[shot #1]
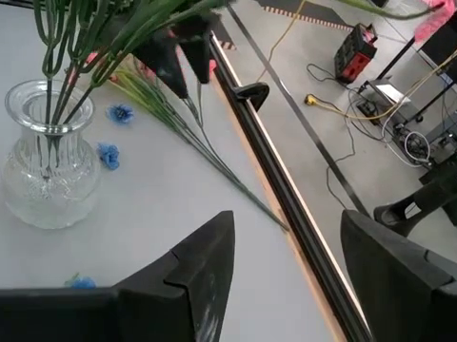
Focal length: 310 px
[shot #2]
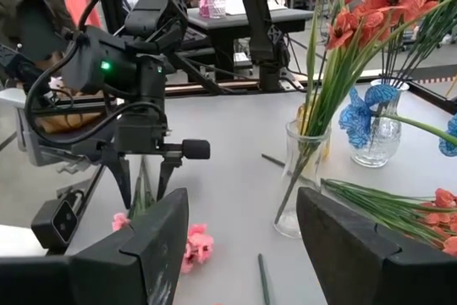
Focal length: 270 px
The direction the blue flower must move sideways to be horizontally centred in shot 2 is left.
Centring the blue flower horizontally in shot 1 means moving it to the right.
